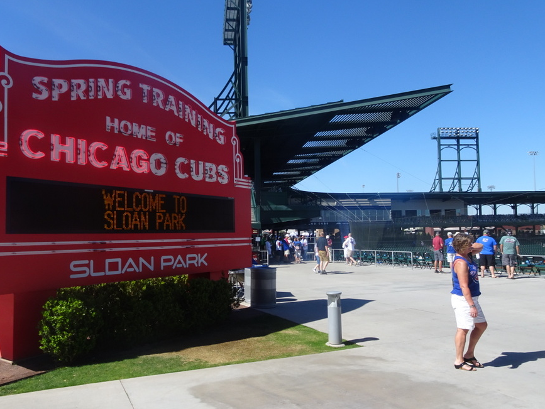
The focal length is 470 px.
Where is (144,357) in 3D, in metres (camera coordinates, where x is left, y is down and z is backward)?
(2.02, 2.43, -7.34)

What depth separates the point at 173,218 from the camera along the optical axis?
30.2 ft

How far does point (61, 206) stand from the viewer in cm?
732

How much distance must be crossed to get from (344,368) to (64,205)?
4925 millimetres

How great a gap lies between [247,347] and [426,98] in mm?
21515

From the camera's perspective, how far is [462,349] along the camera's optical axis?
633cm

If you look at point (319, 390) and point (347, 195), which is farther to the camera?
point (347, 195)

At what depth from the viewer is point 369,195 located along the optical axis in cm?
4896

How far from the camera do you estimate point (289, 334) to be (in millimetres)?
8864

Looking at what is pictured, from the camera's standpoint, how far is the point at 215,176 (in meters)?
10.4

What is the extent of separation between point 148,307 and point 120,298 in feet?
1.69

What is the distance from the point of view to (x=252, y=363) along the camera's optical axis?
22.8 ft

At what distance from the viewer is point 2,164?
6.61m

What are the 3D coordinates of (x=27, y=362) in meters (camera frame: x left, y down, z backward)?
(3.80, 2.45, -7.11)

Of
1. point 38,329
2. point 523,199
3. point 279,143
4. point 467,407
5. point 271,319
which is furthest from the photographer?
point 523,199

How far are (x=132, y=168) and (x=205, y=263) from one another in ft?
8.80

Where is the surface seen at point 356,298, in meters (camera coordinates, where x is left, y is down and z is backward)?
(-2.28, 2.54, -12.81)

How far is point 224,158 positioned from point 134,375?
566cm

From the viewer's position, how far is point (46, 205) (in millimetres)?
7131

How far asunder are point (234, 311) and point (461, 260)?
6379mm

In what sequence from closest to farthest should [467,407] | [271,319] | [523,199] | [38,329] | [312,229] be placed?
[467,407]
[38,329]
[271,319]
[312,229]
[523,199]

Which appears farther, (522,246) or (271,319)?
(522,246)

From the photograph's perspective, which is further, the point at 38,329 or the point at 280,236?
the point at 280,236
